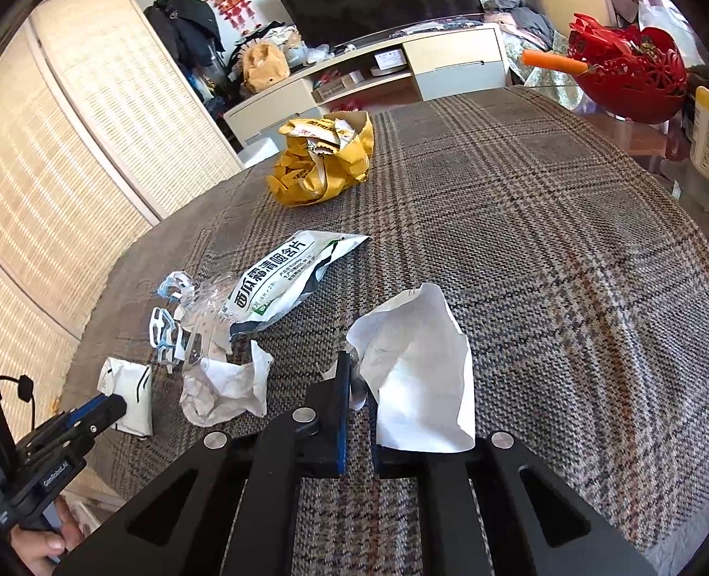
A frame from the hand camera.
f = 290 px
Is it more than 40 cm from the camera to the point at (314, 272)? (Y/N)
N
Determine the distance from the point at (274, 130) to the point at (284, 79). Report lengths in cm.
28.7 cm
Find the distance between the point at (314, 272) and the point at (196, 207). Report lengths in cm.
42.5 cm
